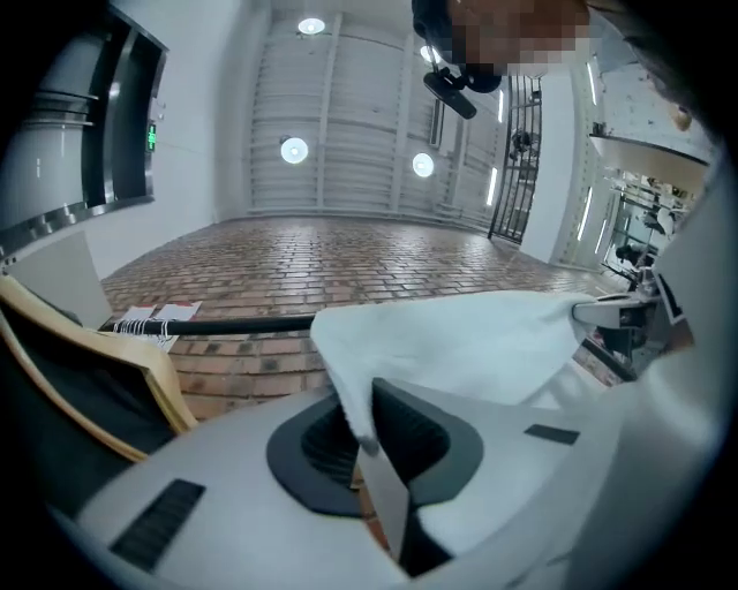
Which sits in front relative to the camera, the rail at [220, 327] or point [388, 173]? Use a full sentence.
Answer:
In this photo, of the rail at [220, 327] and point [388, 173], the one closer to the camera is the rail at [220, 327].
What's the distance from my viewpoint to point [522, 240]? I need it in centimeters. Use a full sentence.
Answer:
Relative to the camera, point [522, 240] sits at a depth of 256.1 centimeters.
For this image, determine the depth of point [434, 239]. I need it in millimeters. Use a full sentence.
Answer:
In this image, the depth of point [434, 239] is roughly 2158 millimeters.
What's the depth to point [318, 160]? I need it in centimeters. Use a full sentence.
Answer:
Measured from the camera, point [318, 160] is 334.1 centimeters away.
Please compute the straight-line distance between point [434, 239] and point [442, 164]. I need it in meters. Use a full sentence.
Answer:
Point [442, 164] lies at a distance from point [434, 239] of about 3.786 meters.
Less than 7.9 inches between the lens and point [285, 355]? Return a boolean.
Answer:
false
